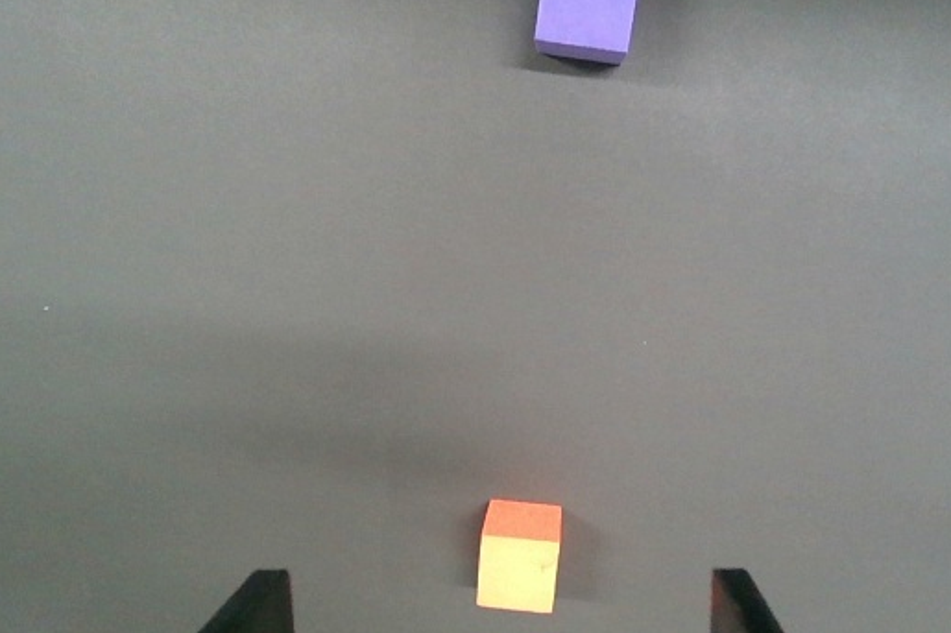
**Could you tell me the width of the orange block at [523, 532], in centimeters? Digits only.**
6.0

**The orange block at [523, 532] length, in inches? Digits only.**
3.3

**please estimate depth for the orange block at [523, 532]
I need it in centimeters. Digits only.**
55.9

